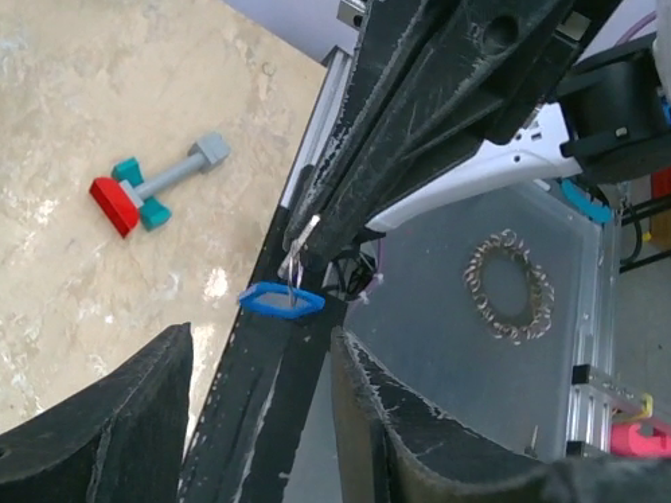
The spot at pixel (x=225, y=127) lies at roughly 0.698 meters from the camera.
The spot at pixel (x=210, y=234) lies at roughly 0.648 meters from the camera.
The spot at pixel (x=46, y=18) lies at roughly 0.615 meters from the camera.
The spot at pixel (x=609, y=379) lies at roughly 0.891 meters from the camera.
